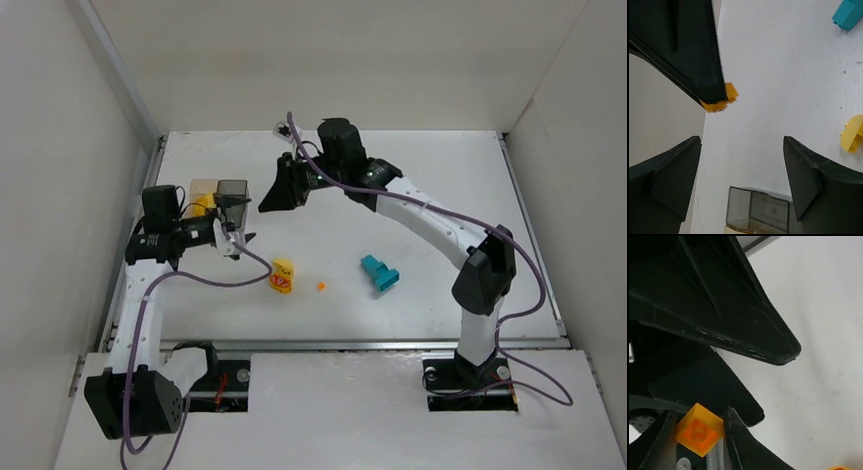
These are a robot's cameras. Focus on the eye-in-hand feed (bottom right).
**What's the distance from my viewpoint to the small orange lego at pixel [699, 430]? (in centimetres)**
Around 14.3 cm.

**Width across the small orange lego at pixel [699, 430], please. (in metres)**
Around 0.018 m.

